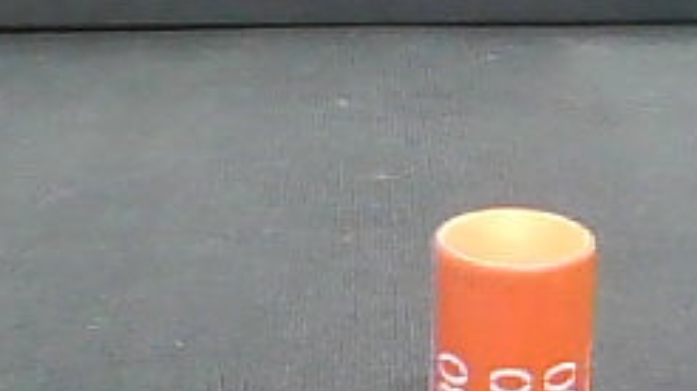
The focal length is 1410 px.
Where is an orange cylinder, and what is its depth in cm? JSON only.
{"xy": [514, 264], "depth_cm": 36.9}
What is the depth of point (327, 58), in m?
0.839
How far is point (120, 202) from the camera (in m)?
0.621
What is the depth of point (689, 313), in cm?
51.5
